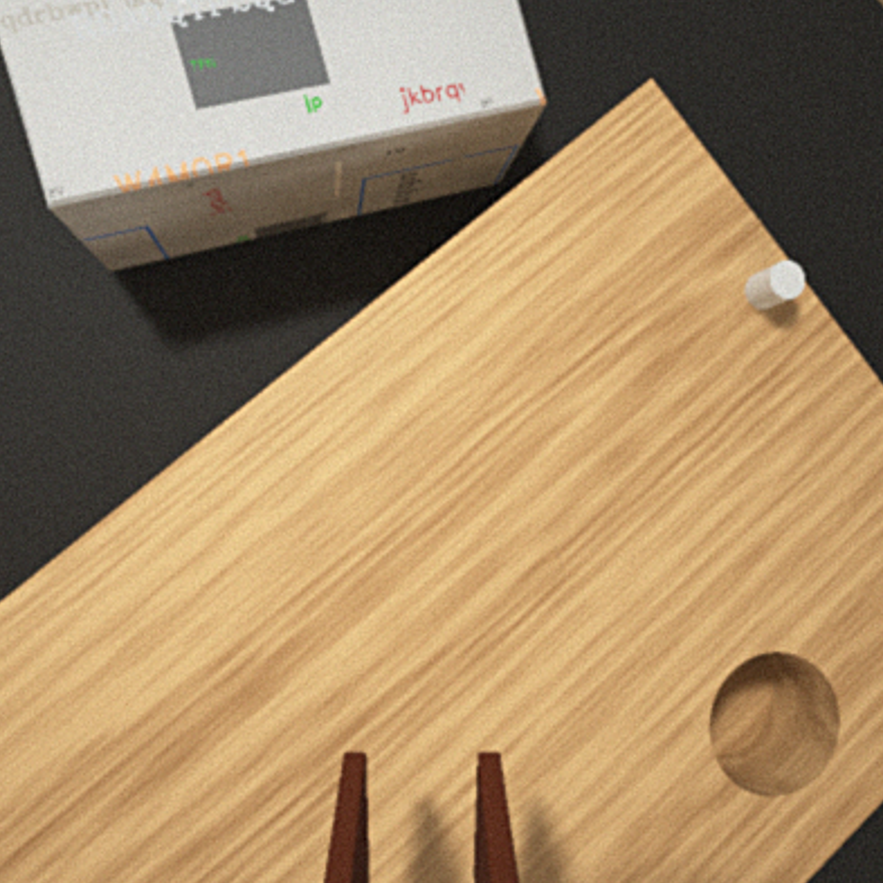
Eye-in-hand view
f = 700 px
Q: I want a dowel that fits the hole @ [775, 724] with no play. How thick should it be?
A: Roughly 2.8 centimetres.
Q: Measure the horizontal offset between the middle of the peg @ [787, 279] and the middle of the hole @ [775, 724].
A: Roughly 8.6 centimetres.
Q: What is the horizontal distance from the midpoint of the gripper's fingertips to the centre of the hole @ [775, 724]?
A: Roughly 7.5 centimetres.
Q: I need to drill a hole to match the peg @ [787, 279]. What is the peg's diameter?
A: Roughly 0.7 centimetres.
